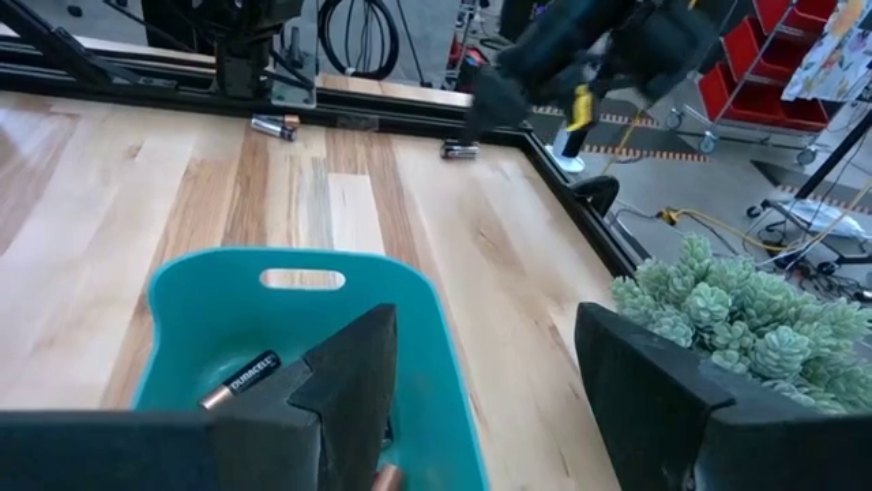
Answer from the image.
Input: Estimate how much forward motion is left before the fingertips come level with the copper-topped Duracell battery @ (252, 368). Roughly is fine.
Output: Looks like 118 millimetres.
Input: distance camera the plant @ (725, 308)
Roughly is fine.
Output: About 215 millimetres from the camera.
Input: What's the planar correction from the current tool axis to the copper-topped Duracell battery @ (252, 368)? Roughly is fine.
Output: Just 121 millimetres left and 100 millimetres down.
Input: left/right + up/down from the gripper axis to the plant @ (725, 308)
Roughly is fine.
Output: It's 128 millimetres right and 48 millimetres down.
